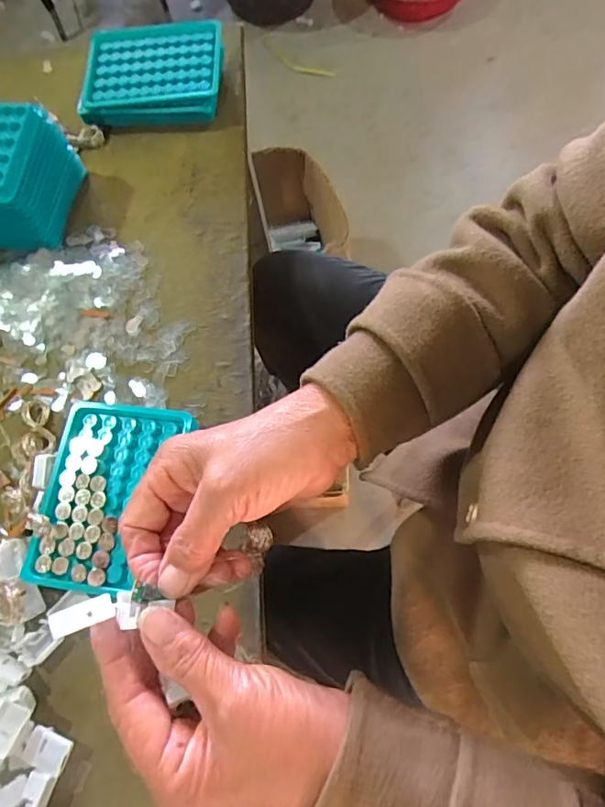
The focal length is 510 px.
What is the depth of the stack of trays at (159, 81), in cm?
49.6
